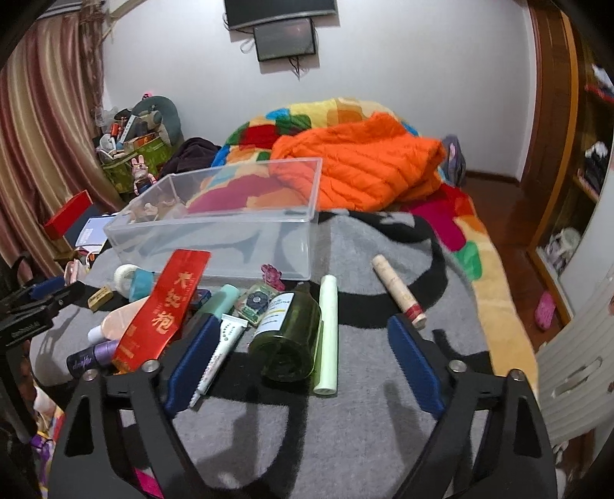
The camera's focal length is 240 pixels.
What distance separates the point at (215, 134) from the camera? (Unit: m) Close to 1.662 meters.
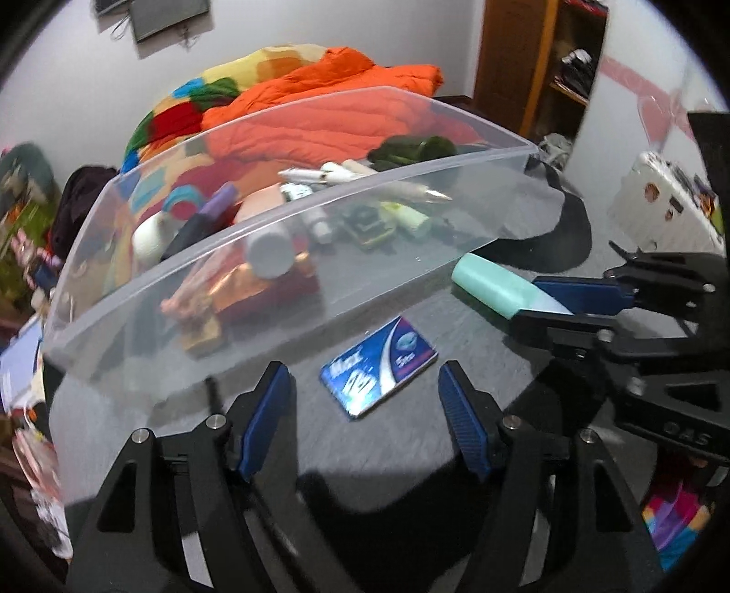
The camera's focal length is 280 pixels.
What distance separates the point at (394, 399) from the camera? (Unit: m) Close to 0.119 meters.
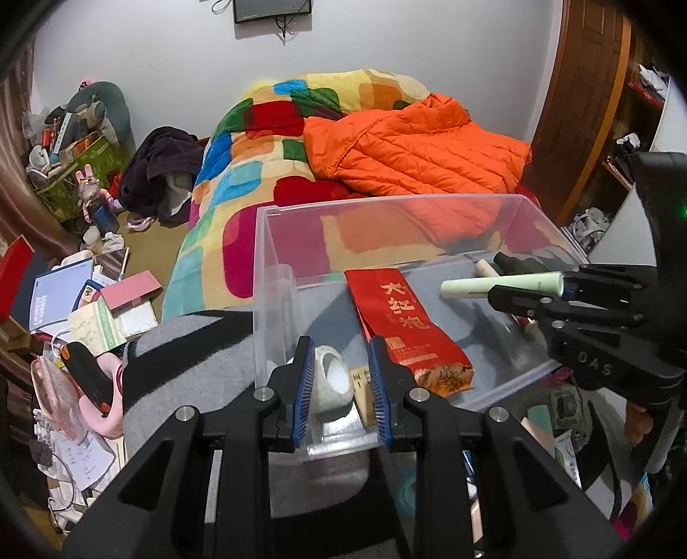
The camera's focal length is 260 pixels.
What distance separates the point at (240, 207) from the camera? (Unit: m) Close to 0.420 meters.
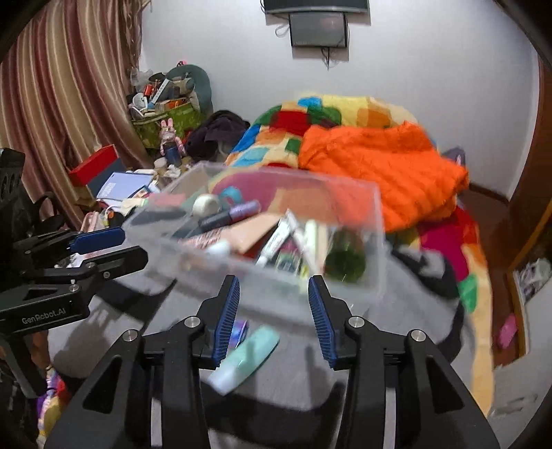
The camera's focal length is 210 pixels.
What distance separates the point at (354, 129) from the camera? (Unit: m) Close to 0.537 meters.
